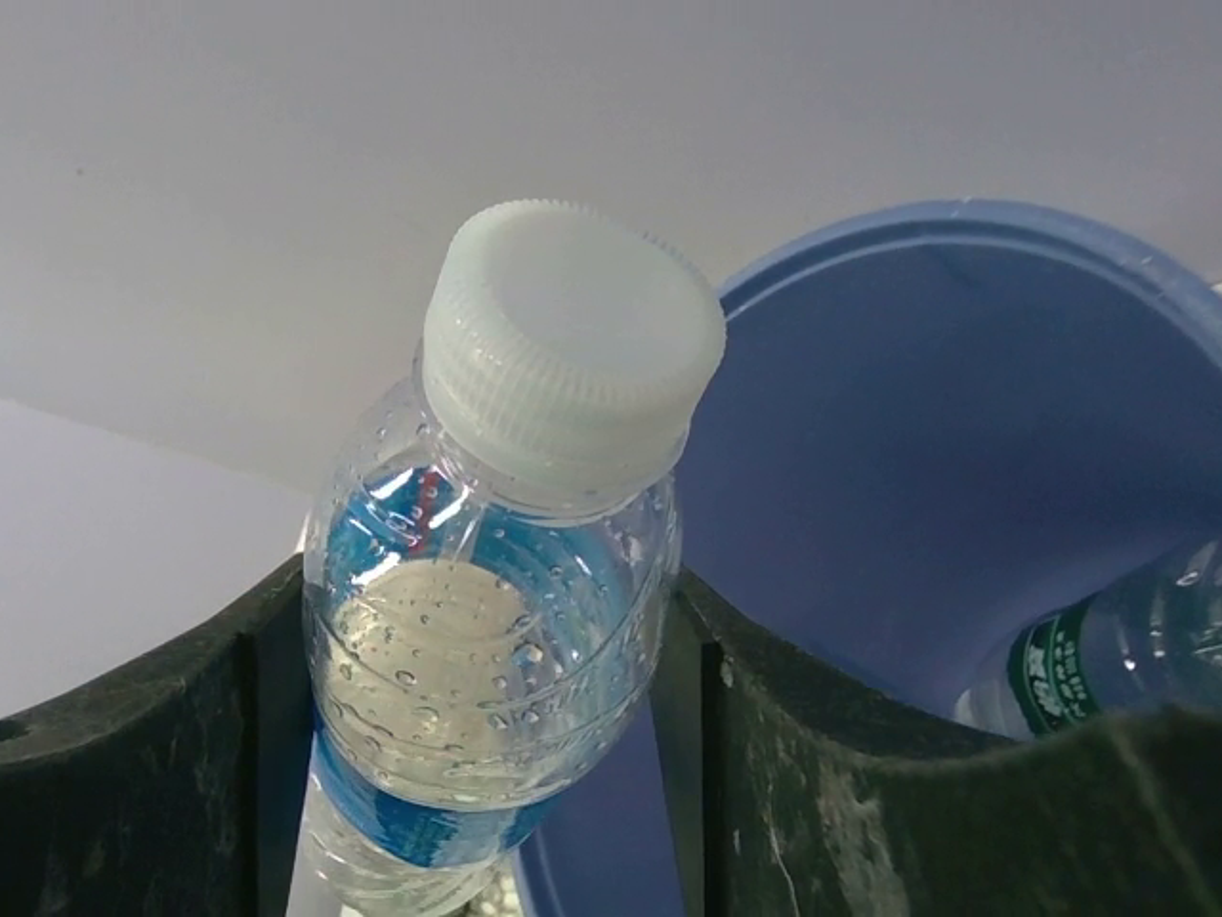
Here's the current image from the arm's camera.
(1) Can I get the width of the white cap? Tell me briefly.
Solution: For the white cap, the width is 3.5 cm.
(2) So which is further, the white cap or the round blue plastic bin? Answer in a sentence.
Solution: Of the white cap and the round blue plastic bin, the one sitting further away is the round blue plastic bin.
